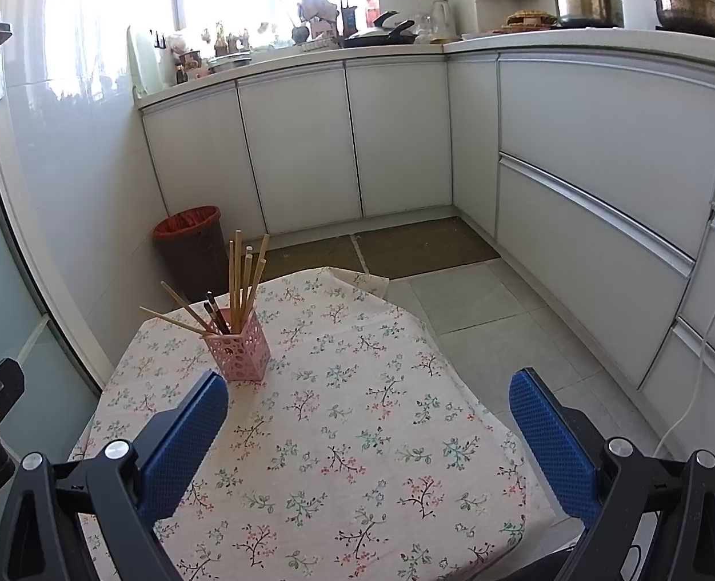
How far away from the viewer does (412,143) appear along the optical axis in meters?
1.307

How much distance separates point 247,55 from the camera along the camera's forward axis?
1381 millimetres

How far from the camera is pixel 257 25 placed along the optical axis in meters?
1.403

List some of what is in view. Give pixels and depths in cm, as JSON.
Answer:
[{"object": "table", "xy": [353, 466], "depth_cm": 40.2}]

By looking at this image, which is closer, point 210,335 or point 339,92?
point 210,335

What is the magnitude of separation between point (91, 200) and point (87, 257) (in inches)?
6.54

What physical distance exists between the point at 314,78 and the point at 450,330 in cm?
98.8

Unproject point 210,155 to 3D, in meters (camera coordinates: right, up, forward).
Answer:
(-0.566, 0.510, 1.196)

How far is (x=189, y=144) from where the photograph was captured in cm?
115.5

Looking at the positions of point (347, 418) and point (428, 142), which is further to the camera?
point (428, 142)

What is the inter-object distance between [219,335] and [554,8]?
5.754ft

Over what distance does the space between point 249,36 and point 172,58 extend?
16.46 inches

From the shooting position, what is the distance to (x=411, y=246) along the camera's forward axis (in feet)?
4.540

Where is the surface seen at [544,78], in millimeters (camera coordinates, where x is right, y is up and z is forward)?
(451, 512, 651)

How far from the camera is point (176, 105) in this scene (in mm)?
1059

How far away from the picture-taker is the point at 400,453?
0.408 meters

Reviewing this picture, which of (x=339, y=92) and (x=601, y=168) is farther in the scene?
(x=339, y=92)

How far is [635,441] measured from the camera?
0.548 m
